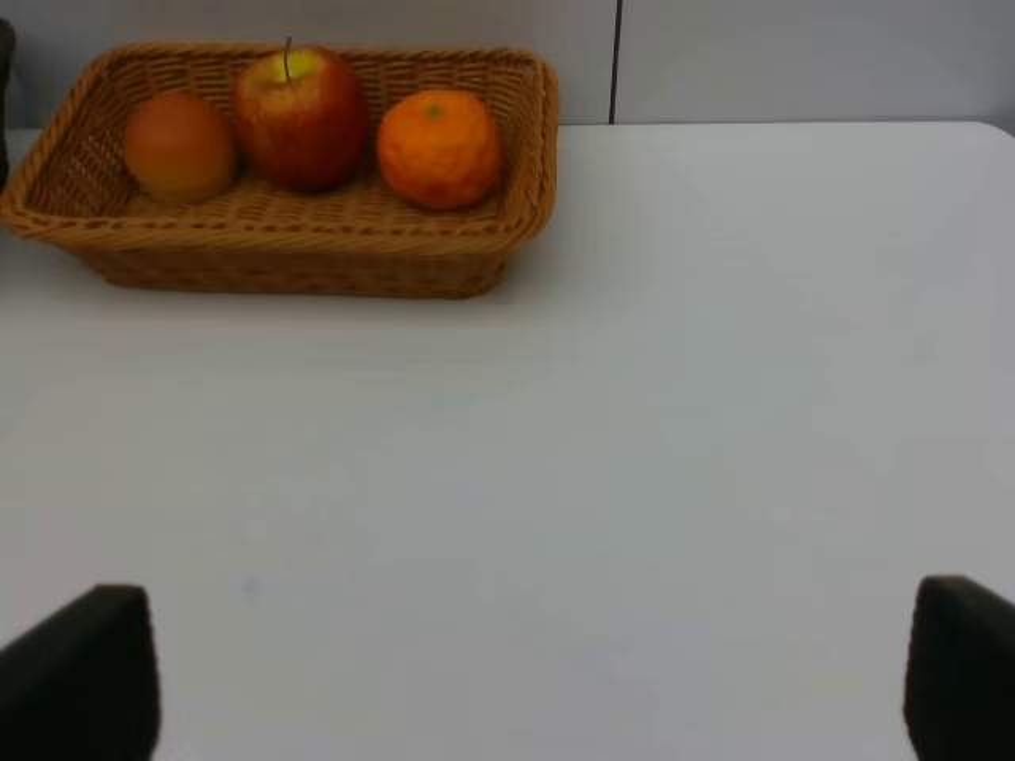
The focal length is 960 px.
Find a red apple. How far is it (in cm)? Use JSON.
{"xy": [298, 119], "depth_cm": 57.0}
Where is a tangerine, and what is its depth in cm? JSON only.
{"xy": [440, 148], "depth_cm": 56.7}
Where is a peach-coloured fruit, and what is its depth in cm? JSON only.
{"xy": [180, 143], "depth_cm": 58.1}
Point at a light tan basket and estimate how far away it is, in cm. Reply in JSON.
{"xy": [286, 256], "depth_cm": 52.4}
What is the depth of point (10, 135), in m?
0.68
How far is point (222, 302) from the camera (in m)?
0.56
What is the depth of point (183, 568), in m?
0.44
